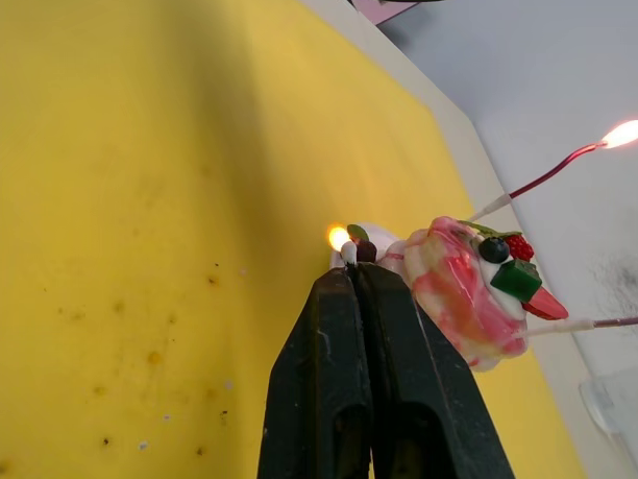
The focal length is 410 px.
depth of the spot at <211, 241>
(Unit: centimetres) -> 17.7 centimetres.
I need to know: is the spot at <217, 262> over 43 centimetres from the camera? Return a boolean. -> False
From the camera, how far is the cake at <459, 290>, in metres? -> 0.191 metres.
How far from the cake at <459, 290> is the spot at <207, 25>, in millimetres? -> 218 millimetres.
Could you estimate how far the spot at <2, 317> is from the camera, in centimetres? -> 11.3 centimetres.
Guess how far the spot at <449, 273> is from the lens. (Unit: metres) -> 0.194 metres.
